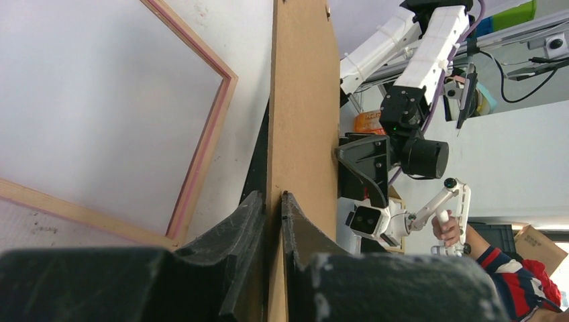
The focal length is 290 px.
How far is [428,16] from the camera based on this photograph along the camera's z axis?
0.558 metres

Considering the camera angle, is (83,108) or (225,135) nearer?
(83,108)

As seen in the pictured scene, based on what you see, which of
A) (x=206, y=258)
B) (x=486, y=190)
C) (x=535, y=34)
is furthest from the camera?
(x=486, y=190)

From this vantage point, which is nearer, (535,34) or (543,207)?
(535,34)

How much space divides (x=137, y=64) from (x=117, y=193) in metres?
0.186

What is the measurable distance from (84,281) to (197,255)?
1.55 inches

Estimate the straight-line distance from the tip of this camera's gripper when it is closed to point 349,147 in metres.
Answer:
0.224

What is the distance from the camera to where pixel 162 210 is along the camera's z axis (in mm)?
416

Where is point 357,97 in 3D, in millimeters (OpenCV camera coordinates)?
(292, -261, 1127)

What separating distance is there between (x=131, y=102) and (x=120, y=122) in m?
0.034

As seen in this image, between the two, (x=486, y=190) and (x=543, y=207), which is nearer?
(x=543, y=207)

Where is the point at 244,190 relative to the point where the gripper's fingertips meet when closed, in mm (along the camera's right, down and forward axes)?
(-68, 33, 409)

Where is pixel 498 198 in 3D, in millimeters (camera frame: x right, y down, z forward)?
(1413, 223, 1878)

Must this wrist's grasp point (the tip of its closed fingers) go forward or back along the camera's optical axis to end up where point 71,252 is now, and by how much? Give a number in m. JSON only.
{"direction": "back", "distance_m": 0.116}

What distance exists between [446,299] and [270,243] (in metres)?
0.096

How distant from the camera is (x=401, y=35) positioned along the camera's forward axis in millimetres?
582

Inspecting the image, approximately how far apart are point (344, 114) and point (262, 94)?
1.460 feet

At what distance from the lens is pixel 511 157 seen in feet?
6.301

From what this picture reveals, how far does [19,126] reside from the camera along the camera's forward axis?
0.296 m

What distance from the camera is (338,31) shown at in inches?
33.97

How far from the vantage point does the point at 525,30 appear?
0.710 m

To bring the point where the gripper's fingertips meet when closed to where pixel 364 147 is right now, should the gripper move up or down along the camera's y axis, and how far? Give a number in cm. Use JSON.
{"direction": "up", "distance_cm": 3.8}

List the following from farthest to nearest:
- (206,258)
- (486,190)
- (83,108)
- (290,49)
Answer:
(486,190), (83,108), (290,49), (206,258)

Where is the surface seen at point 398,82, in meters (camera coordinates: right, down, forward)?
(0.198, -0.142, 0.496)

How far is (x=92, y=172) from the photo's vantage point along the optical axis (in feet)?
1.136

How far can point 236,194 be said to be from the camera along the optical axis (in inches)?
21.32

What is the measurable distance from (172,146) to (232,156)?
0.128 meters
